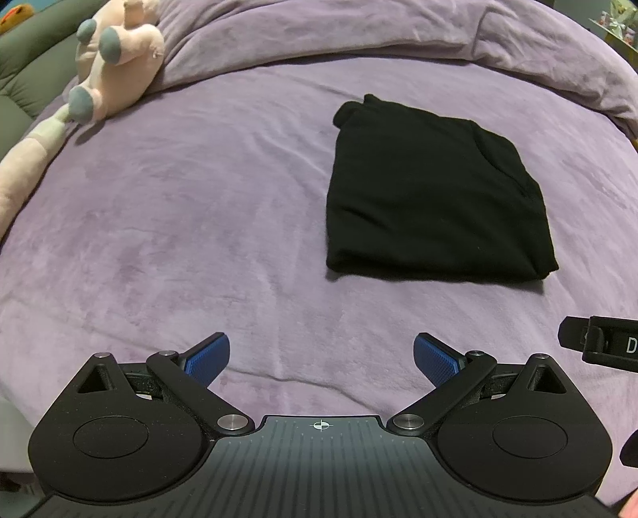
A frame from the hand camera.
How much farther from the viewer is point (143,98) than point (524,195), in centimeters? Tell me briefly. Point (143,98) is farther by 32.9 cm.
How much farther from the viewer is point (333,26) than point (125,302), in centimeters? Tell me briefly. Point (333,26) is farther by 21.0 cm.
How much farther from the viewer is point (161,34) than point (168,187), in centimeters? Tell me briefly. Point (161,34) is farther by 12.5 cm.
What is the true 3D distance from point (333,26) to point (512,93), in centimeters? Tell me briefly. Somewhere around 39.7 cm.
